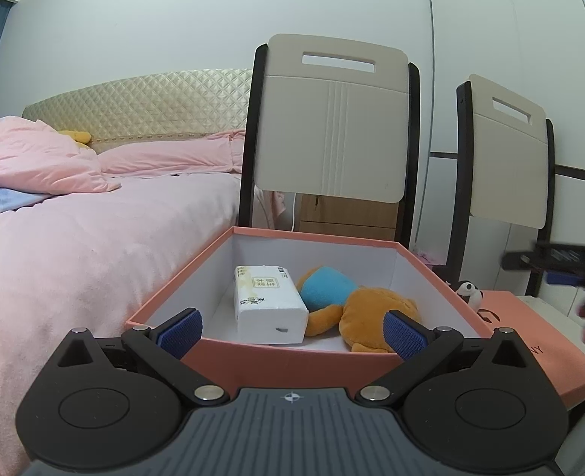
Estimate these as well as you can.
Q1. What's the depth of pixel x=199, y=143 in this frame?
A1. It's about 95.6 cm away.

Q2. What's the depth of pixel x=518, y=114 in this frame?
A2. It's about 47.8 cm away.

Q3. What's the depth of pixel x=457, y=348 in this frame?
A3. It's about 7.9 cm away.

Q4. What's the depth of pixel x=105, y=344 in this frame?
A4. It's about 7.9 cm away.

Q5. What's the depth of pixel x=282, y=72 in this frame?
A5. It's about 48.7 cm away.

Q6. What's the depth of pixel x=238, y=255 in this frame?
A6. It's about 50.0 cm away.

Q7. How far is pixel x=457, y=348 from pixel x=238, y=255?
A7. Roughly 44.8 cm.

Q8. How far is pixel x=363, y=34 from where the picture was taken?
A8. Approximately 117.0 cm.

